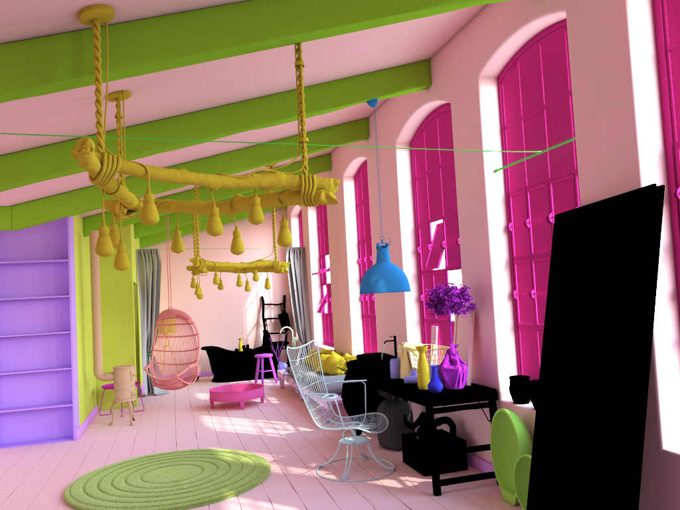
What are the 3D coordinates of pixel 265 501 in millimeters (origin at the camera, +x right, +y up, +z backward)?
(-622, -2014, -4944)

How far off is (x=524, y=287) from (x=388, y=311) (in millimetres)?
2795

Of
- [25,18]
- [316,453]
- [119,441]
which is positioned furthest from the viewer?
[119,441]

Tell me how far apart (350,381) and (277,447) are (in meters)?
1.30

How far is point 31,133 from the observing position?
4.74 metres

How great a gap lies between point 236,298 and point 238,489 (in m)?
8.71

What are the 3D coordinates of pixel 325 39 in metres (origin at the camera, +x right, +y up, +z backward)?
(-0.11, 1.78, -4.71)

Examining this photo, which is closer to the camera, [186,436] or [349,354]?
[186,436]

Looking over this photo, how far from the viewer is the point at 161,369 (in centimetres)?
1311

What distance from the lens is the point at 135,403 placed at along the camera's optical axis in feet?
32.4

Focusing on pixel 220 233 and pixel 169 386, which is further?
pixel 169 386

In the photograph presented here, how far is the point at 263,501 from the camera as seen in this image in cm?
497

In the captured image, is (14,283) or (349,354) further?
(349,354)

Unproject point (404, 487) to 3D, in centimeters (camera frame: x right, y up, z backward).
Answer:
(56, -196, -512)

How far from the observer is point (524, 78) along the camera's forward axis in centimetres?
497

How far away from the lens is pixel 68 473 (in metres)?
6.10

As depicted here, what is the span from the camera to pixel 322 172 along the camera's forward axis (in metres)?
10.2

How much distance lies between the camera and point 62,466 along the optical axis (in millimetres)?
6392

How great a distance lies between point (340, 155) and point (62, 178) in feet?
14.5

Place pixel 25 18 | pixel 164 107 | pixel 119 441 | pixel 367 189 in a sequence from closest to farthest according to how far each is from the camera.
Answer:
pixel 25 18, pixel 164 107, pixel 119 441, pixel 367 189

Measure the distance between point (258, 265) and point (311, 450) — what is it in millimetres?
3480

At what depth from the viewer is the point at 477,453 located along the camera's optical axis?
5546 mm

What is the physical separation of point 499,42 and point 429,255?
2.61 meters
